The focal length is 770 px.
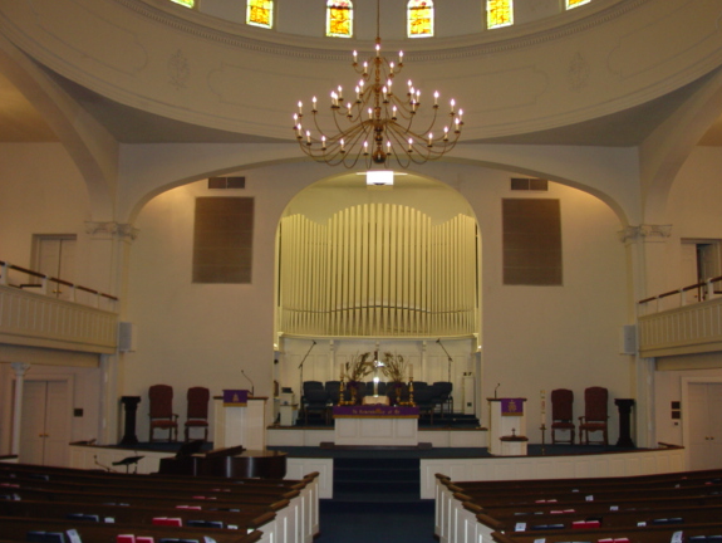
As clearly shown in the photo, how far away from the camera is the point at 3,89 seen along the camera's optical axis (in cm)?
1324

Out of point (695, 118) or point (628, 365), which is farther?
point (628, 365)

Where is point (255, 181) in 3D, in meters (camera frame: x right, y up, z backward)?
(-2.25, 1.92, -16.47)

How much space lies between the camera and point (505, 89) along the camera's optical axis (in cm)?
1425

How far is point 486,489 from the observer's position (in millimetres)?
7817

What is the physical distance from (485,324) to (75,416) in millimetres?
8311

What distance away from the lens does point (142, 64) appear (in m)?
13.3

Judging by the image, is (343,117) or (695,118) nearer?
(695,118)

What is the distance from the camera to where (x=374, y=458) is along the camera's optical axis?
1271 centimetres

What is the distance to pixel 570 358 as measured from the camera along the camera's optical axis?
15757mm

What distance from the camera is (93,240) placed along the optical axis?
1480 centimetres

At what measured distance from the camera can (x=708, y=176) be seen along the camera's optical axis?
1574 centimetres

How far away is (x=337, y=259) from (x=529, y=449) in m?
6.29

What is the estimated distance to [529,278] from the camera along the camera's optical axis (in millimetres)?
16087

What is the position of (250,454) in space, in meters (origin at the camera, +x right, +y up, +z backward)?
(-1.47, -2.44, -10.26)

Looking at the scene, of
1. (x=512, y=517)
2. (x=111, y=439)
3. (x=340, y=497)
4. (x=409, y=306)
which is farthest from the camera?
(x=409, y=306)

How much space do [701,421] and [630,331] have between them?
2.63m

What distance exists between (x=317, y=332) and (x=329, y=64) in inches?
244

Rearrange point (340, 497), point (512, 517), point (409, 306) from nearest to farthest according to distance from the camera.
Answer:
1. point (512, 517)
2. point (340, 497)
3. point (409, 306)

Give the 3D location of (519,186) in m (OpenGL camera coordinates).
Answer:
(3.38, 1.81, -16.36)

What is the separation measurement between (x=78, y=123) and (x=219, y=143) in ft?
9.12

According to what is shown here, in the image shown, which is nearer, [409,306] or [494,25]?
[494,25]

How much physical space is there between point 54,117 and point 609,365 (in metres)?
11.4
